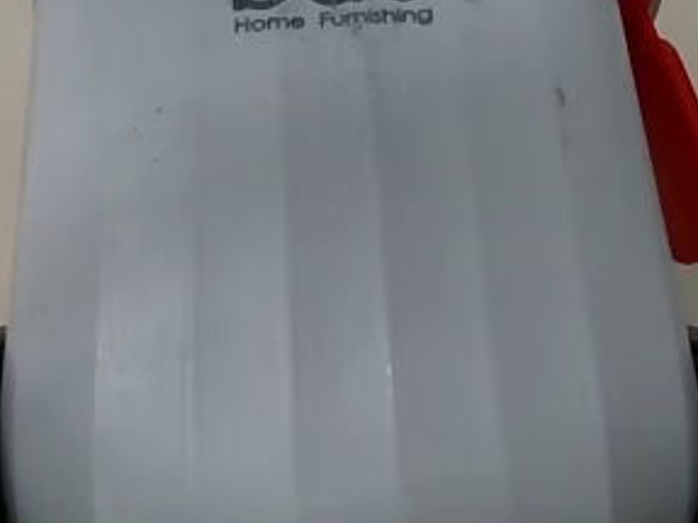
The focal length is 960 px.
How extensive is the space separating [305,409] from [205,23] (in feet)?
0.123

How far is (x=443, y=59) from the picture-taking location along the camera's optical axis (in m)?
0.085

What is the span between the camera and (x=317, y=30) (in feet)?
0.280

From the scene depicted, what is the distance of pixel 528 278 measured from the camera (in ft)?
0.255

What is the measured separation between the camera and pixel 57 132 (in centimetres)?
8.8

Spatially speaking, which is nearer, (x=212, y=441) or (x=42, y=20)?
(x=212, y=441)

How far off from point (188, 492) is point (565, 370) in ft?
0.098

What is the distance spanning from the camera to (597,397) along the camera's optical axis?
0.246 feet

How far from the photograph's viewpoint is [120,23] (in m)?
0.090

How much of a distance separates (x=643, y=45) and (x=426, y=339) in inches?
2.10

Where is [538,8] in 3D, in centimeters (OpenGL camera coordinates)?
(1.7, 2.3, -9.0)

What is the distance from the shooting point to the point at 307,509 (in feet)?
0.227

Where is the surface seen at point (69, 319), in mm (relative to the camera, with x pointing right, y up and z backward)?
(-23, -5, -78)

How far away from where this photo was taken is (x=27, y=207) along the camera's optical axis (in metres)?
0.088

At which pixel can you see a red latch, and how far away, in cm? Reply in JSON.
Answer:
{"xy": [677, 156], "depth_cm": 11.0}
